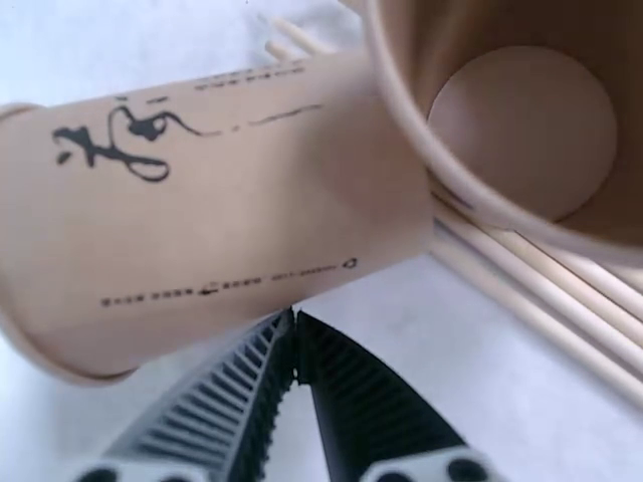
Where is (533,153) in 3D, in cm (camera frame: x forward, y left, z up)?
(13.2, -6.4, 2.4)

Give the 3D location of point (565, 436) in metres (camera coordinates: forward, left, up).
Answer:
(0.130, -0.072, -0.057)

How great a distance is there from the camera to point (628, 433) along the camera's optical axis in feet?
0.418

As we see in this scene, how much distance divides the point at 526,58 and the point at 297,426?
130 mm

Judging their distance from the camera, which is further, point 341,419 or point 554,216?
point 554,216

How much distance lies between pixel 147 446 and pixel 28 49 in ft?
0.510

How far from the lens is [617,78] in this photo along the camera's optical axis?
12.6 cm

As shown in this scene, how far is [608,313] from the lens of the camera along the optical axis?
0.409 ft

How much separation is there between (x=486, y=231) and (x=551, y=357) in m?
0.041

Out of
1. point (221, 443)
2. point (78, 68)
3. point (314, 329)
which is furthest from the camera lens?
point (78, 68)

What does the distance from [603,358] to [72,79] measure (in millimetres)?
191

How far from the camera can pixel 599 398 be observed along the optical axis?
12.9 cm

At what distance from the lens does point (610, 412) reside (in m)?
0.128

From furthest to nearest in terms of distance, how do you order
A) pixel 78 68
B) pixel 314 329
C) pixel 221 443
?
pixel 78 68 → pixel 314 329 → pixel 221 443

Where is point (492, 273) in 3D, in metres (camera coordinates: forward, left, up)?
(0.131, -0.052, -0.011)

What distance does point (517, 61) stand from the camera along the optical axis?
0.443 ft

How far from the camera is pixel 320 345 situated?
0.372 ft

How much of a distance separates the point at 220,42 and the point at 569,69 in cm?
11.0

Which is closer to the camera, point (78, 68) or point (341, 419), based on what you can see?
point (341, 419)

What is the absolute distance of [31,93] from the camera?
16.6 centimetres

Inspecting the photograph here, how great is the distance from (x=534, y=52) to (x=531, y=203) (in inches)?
1.76

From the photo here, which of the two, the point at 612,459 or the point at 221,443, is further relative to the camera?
the point at 612,459

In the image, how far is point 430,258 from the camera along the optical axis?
5.45 inches
